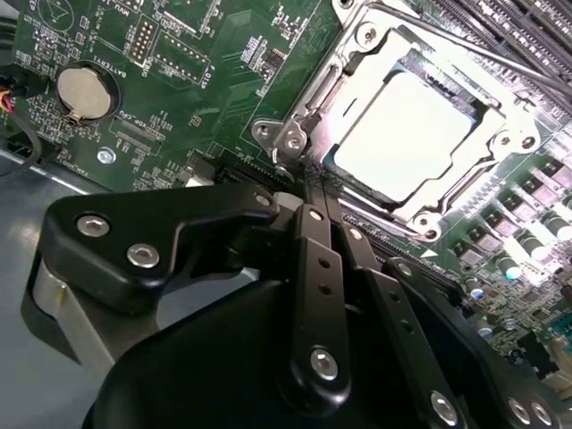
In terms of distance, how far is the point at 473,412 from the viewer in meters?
0.08

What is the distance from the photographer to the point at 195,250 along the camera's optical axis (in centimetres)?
9.6

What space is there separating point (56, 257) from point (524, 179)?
17.4cm

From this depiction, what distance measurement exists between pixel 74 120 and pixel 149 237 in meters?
0.09

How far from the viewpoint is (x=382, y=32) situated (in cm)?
12.1

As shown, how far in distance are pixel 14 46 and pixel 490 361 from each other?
0.614ft

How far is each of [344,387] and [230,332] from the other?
2.4 centimetres

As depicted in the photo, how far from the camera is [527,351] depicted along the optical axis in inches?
7.97

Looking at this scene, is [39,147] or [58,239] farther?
[39,147]

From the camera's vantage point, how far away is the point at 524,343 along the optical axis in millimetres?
206

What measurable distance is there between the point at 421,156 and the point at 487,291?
96 millimetres

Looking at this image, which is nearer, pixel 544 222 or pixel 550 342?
pixel 544 222

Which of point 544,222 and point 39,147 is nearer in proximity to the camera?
point 39,147

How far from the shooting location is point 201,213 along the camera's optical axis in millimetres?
91

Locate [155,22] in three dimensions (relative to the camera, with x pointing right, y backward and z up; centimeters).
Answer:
(-4.6, -12.6, 6.8)

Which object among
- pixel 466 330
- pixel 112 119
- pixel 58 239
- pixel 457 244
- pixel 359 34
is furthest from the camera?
pixel 457 244

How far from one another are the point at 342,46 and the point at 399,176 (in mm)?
56

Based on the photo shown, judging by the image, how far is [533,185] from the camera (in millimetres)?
152

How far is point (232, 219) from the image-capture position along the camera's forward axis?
9.9 centimetres

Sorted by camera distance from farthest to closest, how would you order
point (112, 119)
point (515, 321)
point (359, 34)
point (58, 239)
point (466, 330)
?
point (515, 321) → point (112, 119) → point (359, 34) → point (466, 330) → point (58, 239)

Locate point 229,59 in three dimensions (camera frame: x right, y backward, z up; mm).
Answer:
(-21, -132, 57)

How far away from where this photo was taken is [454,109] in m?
0.13

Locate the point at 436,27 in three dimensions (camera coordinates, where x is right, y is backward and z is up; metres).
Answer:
(0.053, -0.122, 0.064)
